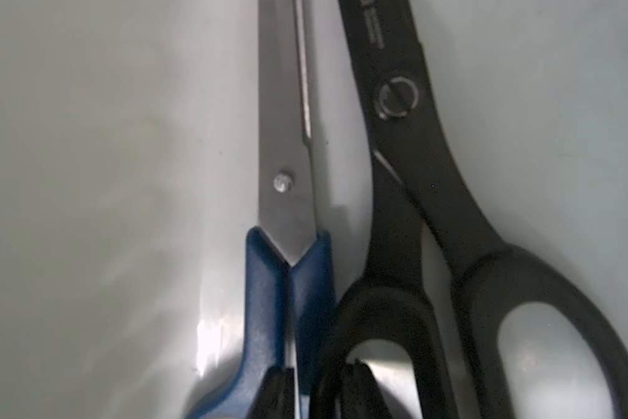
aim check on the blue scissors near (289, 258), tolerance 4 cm yes
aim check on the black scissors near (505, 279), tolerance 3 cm no
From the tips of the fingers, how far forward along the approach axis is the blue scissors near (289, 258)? 1.1 cm from the fingertips.
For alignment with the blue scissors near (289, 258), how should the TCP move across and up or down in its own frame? You'd move 0.5 cm to the left and 2.5 cm up.
